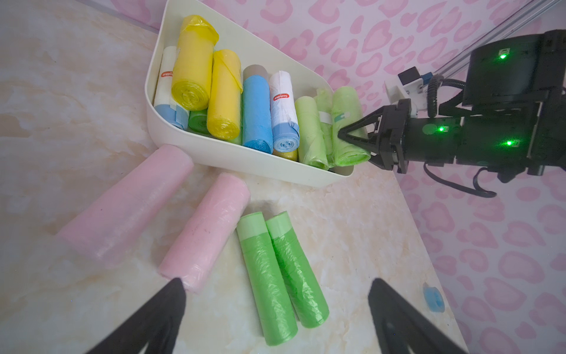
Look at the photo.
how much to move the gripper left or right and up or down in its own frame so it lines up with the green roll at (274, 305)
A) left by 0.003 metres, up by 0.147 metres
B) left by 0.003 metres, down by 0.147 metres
B

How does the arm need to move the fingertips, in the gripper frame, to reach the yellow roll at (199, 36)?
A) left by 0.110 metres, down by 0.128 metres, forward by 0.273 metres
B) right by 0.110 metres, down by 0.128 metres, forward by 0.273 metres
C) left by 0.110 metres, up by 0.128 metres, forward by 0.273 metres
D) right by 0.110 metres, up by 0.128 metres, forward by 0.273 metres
C

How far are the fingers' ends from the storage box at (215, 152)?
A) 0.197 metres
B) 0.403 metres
A

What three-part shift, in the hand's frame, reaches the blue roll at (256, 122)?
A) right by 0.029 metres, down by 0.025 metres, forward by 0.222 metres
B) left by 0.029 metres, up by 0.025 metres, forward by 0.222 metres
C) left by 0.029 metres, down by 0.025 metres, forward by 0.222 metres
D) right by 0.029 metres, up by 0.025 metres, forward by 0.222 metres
B

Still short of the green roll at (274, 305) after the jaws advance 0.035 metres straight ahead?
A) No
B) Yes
B

